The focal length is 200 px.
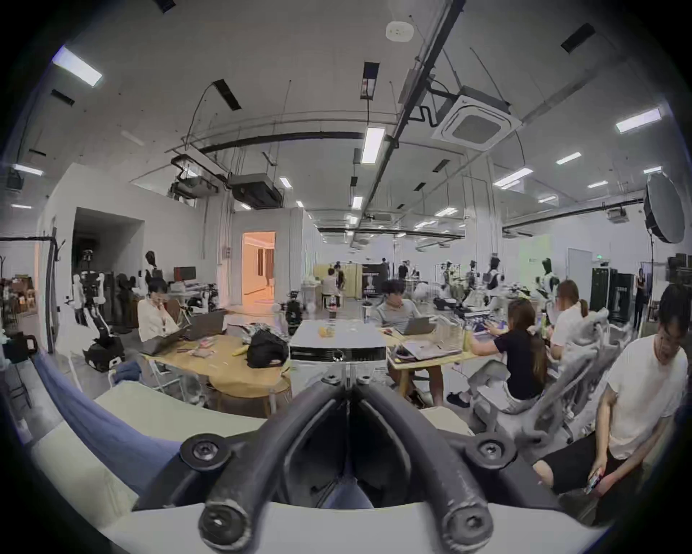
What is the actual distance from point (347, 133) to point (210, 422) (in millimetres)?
4093

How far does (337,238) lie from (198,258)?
17.530 feet

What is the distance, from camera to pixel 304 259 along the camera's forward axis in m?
6.40

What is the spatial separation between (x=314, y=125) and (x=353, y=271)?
16.202 feet

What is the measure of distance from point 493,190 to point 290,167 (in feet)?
23.53

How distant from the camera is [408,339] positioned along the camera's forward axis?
4.617 ft

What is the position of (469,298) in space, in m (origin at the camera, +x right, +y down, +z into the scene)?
(3.058, 0.533, 4.478)

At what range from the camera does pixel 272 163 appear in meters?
6.45

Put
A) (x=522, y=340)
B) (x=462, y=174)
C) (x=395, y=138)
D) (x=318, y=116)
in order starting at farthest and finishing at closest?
(x=462, y=174) > (x=318, y=116) > (x=395, y=138) > (x=522, y=340)

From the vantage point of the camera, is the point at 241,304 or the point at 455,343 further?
the point at 241,304

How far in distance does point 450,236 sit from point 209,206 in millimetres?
8682

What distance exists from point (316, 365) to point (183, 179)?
569.1cm

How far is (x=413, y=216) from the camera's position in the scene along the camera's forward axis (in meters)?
8.58

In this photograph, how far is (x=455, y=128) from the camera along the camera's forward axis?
6.879 feet

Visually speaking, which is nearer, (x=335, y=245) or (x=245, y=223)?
(x=245, y=223)

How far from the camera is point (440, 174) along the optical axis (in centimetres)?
698.0

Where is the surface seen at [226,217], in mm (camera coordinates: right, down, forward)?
(-3656, -1829, 5409)

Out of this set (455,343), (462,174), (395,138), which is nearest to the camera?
(455,343)

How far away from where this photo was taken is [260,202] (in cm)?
532.3

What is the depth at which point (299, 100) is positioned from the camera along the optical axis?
3552 mm

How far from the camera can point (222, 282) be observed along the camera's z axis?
5416 mm

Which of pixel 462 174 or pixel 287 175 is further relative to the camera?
pixel 287 175

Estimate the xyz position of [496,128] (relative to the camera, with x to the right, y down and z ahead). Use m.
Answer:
(2.065, -2.038, 1.791)
